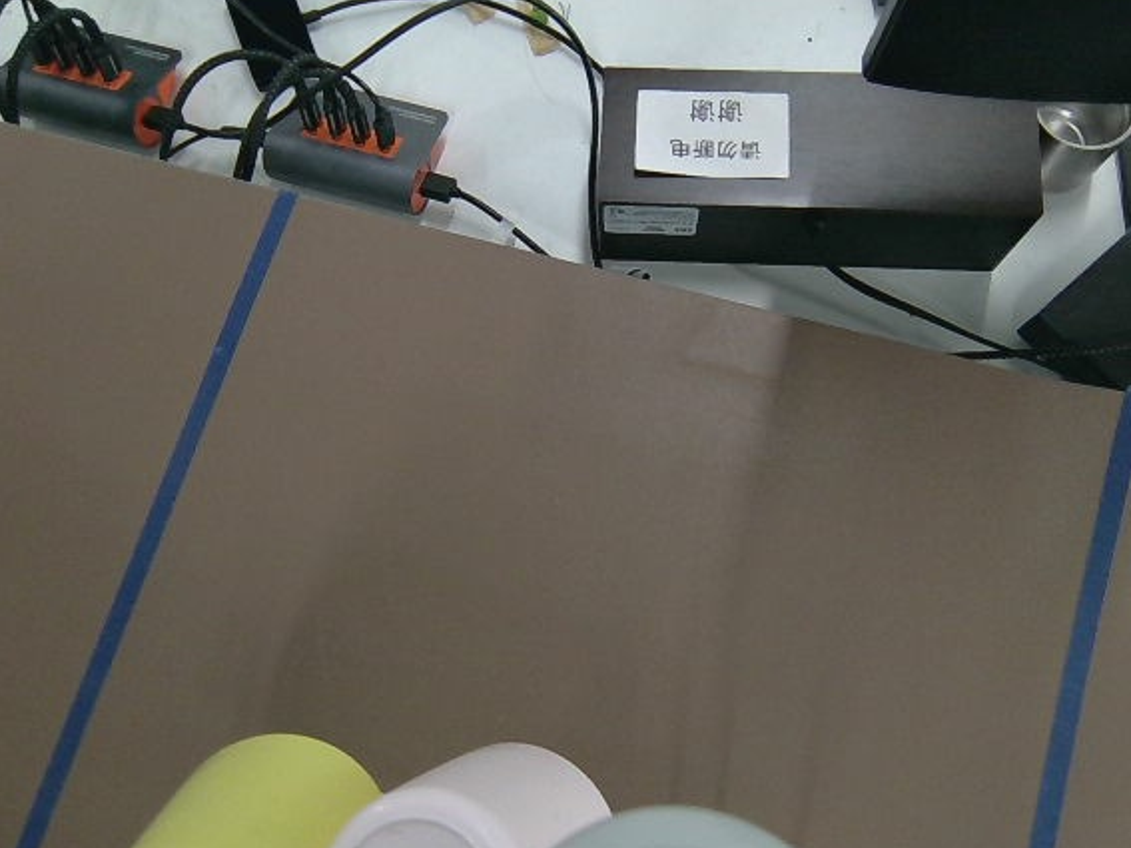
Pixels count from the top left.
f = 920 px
the black box @ (906, 178) real width (cm) = 9.8
the black box @ (906, 178) overall length (cm) = 22.6
depth to the black box @ (906, 178) (cm) = 47.2
